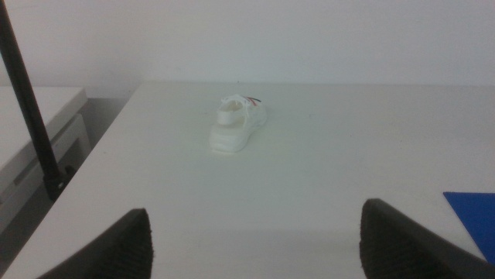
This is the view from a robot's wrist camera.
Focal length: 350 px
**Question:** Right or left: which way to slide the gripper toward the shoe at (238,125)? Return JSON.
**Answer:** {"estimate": "left"}

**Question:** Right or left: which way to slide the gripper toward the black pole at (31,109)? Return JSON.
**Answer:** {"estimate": "left"}

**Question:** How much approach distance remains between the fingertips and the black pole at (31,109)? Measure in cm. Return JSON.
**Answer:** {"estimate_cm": 31.8}

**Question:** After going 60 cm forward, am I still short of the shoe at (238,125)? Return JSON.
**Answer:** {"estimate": false}

